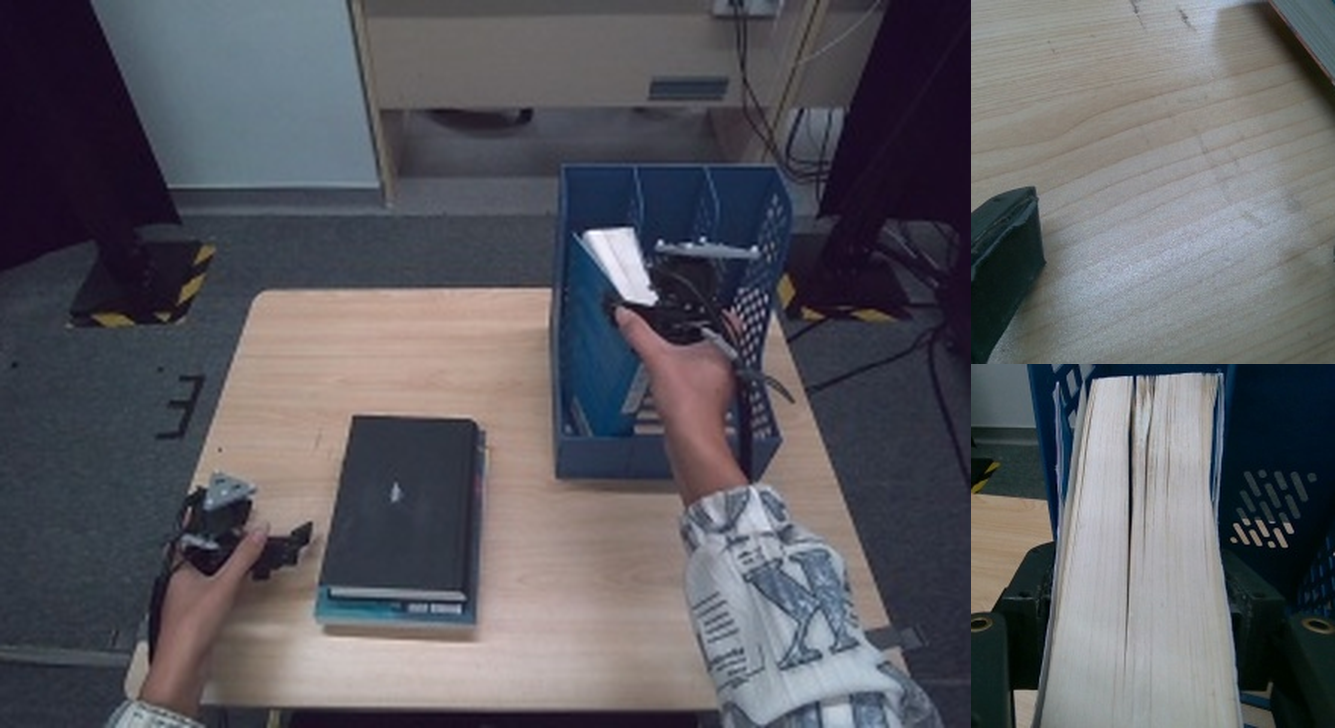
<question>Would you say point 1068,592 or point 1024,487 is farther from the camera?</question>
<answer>Point 1024,487.</answer>
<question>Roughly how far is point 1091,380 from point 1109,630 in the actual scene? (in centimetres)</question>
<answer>17.2 centimeters.</answer>
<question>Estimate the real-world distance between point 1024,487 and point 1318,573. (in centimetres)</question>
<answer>133.5 centimeters.</answer>
